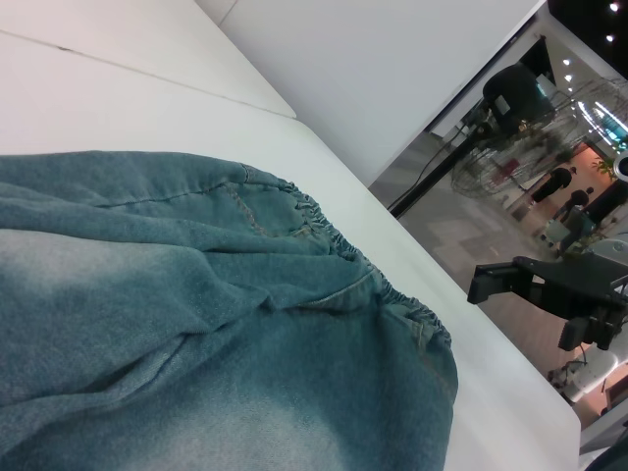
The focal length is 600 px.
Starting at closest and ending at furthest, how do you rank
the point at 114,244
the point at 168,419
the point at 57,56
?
the point at 168,419, the point at 114,244, the point at 57,56

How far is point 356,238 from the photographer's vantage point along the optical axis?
675 millimetres

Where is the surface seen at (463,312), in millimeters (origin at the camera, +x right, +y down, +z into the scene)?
(194, 93, 749)

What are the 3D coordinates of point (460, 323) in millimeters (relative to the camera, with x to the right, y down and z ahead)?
(181, 100, 709)

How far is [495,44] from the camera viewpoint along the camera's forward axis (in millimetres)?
822

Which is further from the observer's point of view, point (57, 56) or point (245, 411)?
point (57, 56)

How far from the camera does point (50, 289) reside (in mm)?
261

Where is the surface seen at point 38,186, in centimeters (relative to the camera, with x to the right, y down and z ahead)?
(-14.8, -2.9, 33.3)

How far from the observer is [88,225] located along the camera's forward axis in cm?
30.8

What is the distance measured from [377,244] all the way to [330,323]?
27.2 cm

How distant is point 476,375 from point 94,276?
0.448 m

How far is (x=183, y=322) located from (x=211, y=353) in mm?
24

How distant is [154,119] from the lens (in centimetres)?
53.6

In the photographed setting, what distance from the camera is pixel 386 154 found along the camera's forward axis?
0.913m

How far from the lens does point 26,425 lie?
8.24 inches

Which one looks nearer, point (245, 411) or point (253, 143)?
point (245, 411)

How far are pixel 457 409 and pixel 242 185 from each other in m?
0.270

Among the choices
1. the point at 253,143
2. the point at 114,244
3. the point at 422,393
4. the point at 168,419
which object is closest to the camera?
the point at 168,419

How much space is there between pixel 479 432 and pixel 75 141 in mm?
401

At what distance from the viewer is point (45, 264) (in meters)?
0.271

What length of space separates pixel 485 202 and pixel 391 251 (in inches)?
143.07

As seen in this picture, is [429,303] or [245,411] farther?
[429,303]

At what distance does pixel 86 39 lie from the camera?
0.564 m
